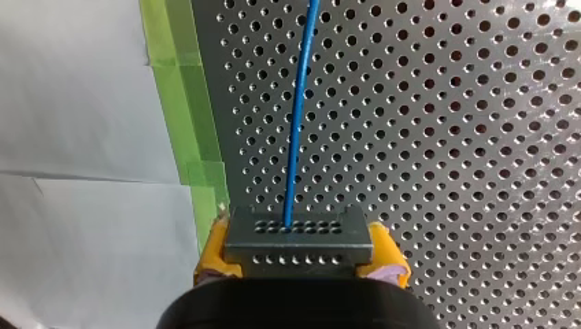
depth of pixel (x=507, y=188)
Depth: 35.4 cm.
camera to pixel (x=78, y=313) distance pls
56.7 cm, roughly.
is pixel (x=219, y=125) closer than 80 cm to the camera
Yes.
